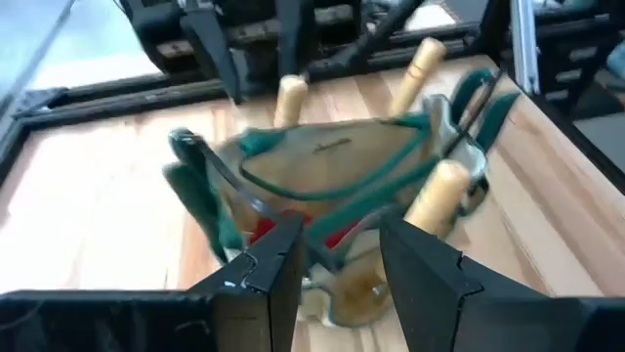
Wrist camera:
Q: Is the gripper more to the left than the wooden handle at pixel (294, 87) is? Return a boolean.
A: false
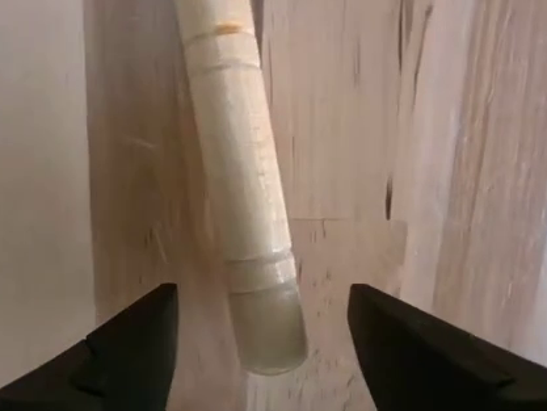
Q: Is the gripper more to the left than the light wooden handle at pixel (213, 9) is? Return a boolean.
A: false
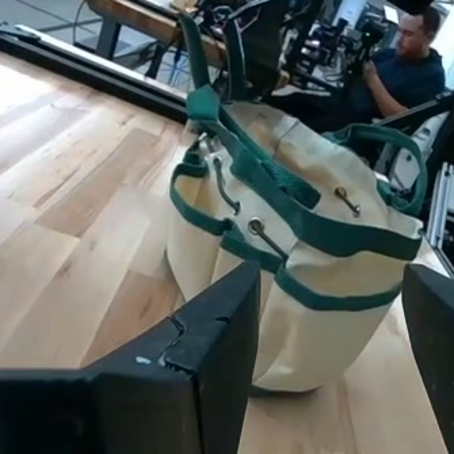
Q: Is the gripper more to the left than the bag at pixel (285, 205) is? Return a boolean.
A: false
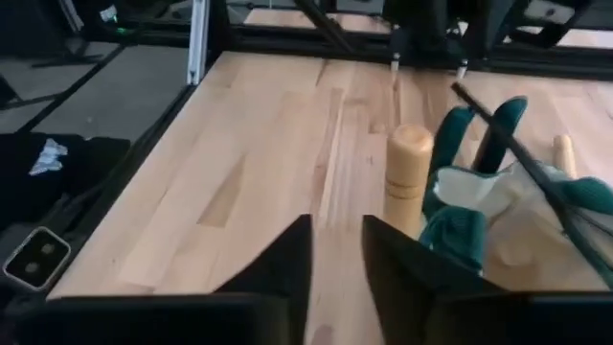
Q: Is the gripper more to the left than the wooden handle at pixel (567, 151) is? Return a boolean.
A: true
